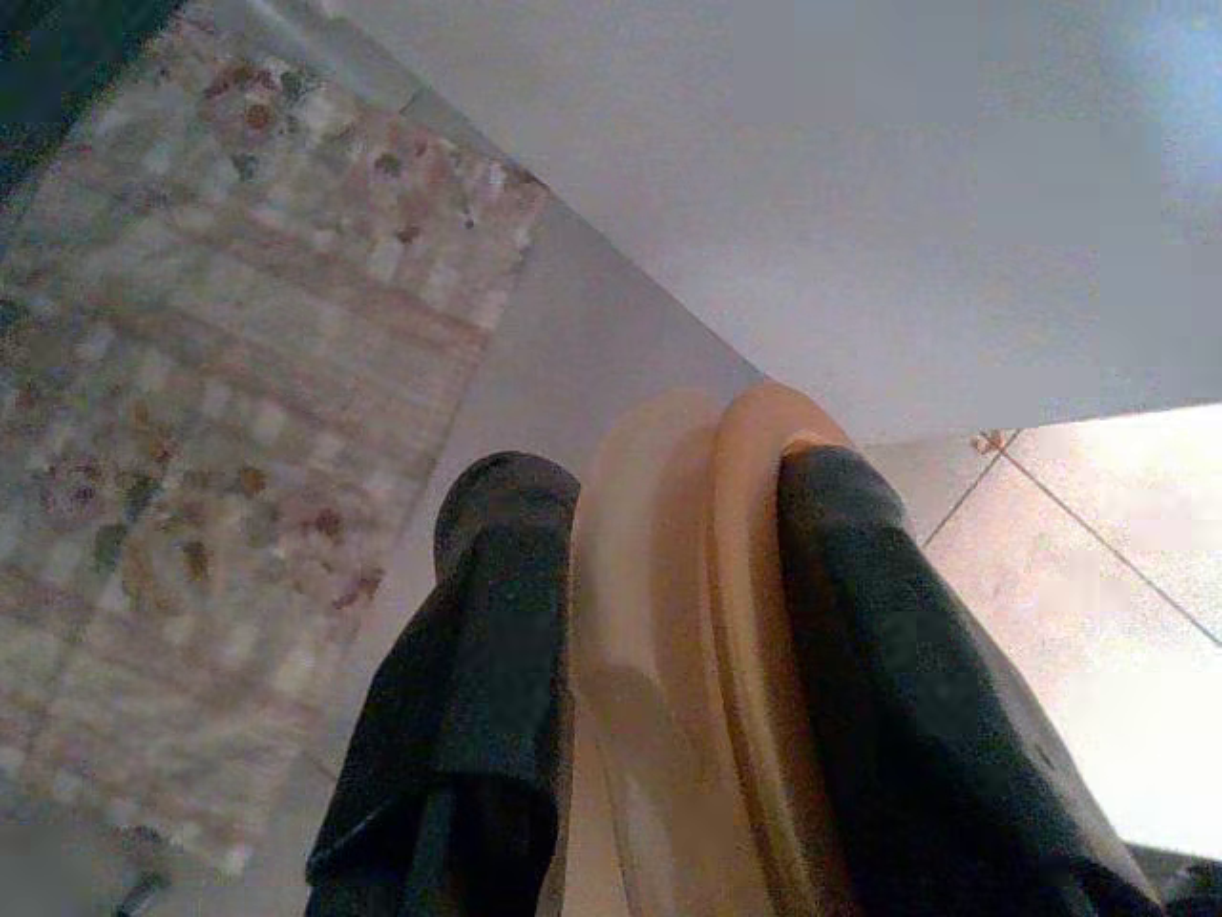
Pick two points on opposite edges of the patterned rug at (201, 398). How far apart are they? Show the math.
Real size ≈ 62.7 cm
Opposite edges: (25, 786), (341, 91)
Size in the image = √((341 - 25)² + (786 - 91)²) = 763 px
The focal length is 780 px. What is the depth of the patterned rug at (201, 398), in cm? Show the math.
Depth = focal length · real size / size in the image = 780 · 62.7 / 763 = 64.1 cm
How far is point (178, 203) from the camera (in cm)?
63.7
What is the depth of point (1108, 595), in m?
0.68
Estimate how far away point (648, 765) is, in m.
0.06
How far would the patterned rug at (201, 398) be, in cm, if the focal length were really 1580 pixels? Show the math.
Depth = focal length · real size / size in the image = 1580 · 62.7 / 763 = 129.8 cm
